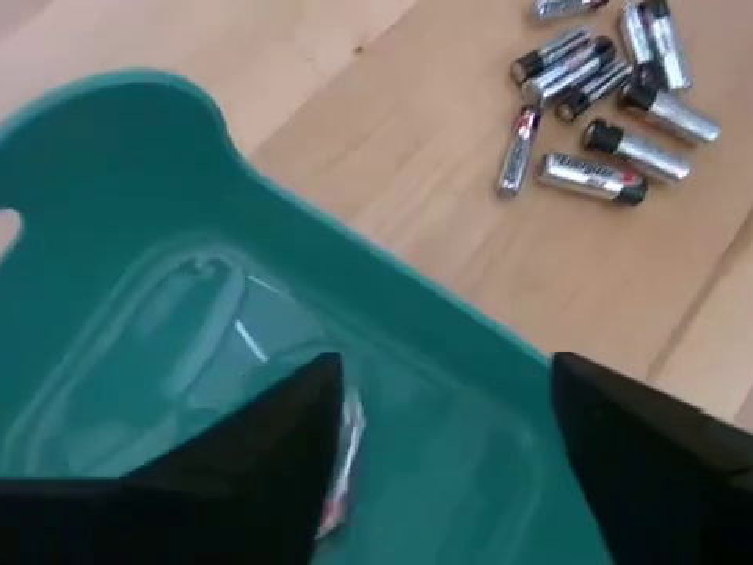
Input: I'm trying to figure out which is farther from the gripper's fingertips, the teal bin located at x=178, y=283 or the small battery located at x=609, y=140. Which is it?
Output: small battery
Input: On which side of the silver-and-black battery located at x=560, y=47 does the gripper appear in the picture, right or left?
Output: left
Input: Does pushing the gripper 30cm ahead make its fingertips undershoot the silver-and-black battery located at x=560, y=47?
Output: no
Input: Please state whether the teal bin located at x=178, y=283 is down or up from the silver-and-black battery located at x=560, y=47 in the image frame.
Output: down
